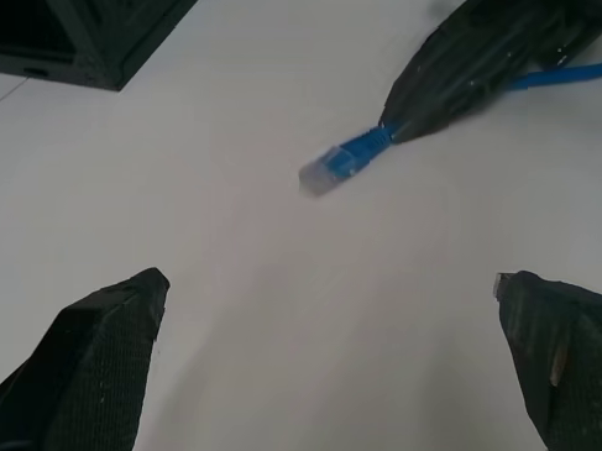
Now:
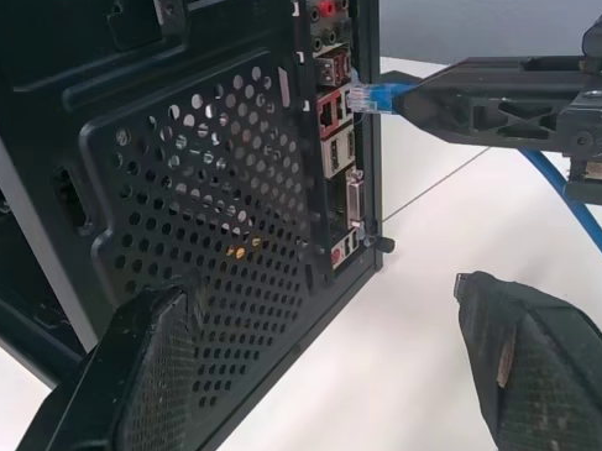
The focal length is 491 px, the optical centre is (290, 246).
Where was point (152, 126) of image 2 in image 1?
out of view
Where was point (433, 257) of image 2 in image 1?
out of view
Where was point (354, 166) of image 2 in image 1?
out of view
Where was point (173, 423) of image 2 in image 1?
on the gripper
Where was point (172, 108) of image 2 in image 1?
out of view
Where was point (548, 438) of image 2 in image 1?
on the gripper
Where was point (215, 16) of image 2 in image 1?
out of view
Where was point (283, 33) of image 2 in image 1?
out of view
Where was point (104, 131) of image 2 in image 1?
out of view
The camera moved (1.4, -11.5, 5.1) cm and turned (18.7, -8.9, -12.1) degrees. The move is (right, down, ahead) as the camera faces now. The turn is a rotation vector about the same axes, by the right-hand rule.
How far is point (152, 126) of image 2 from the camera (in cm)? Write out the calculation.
Same point in image 1: out of view, so can't triangulate
Estimated depth ≈ 15.5 cm
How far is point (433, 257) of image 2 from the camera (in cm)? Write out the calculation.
Same point in image 1: out of view, so can't triangulate
Estimated depth ≈ 32.8 cm
